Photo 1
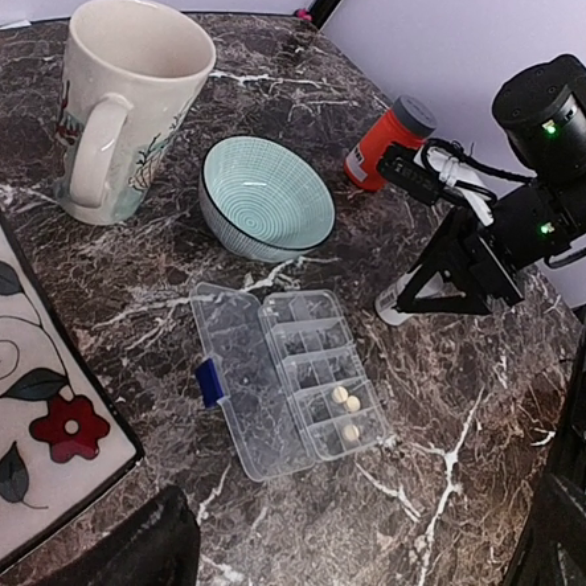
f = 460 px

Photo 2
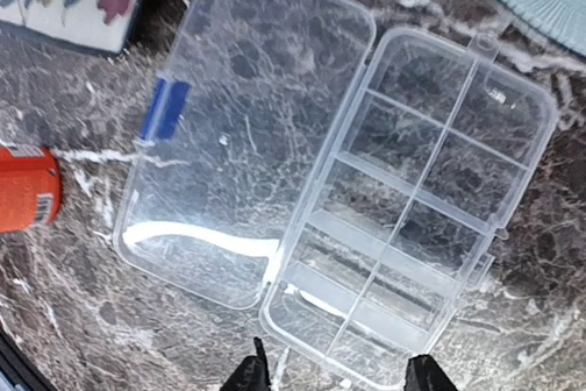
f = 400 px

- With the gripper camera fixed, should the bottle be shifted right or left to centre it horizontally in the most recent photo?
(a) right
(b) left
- (a) right
